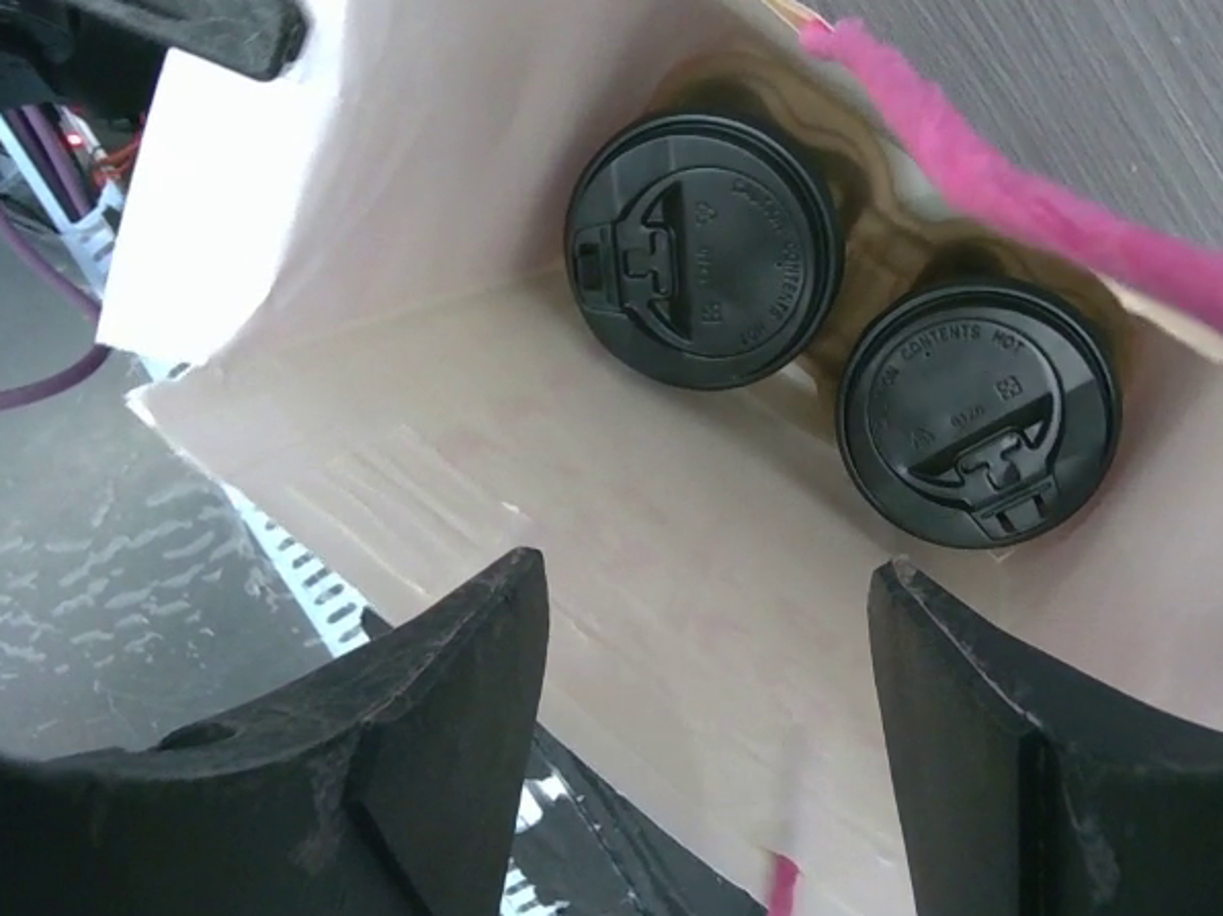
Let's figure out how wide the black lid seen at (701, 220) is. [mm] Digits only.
87
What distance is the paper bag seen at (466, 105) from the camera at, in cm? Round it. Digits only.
20
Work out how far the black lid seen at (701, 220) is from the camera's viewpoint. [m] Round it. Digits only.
0.27
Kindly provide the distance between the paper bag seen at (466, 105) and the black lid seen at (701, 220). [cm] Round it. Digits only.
9
